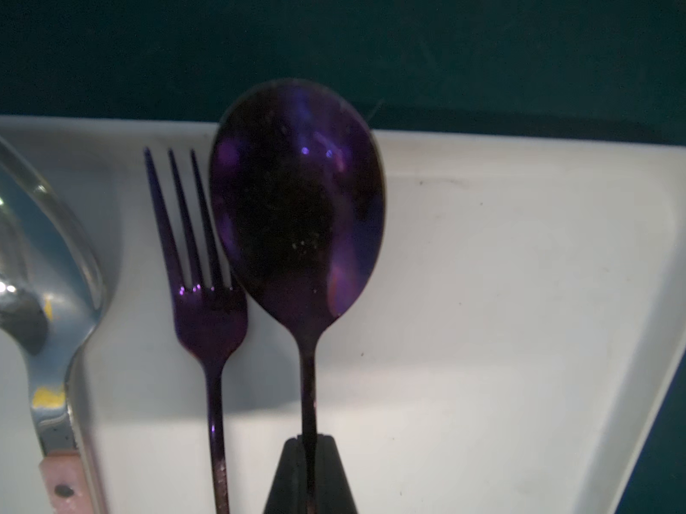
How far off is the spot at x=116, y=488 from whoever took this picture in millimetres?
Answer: 106mm
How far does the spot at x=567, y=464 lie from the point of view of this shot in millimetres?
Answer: 156mm
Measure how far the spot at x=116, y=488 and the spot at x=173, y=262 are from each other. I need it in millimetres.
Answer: 97mm
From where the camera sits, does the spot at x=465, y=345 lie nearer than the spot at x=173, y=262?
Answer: no
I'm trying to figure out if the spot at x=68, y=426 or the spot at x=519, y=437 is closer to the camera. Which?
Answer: the spot at x=68, y=426
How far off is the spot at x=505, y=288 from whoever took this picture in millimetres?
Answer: 119mm
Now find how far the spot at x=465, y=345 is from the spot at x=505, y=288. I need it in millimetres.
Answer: 26mm
